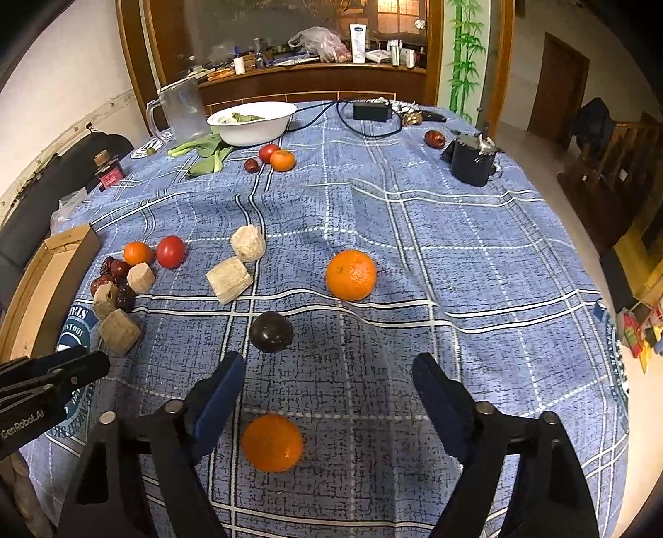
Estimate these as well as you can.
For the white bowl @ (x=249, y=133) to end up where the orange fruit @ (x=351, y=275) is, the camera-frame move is 5 in right, 9 in down and 6 in back.
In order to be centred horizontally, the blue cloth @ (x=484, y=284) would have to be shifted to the left.
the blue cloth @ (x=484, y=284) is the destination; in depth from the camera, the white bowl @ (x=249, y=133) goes closer
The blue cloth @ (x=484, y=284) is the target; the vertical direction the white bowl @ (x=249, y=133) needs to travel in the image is down.
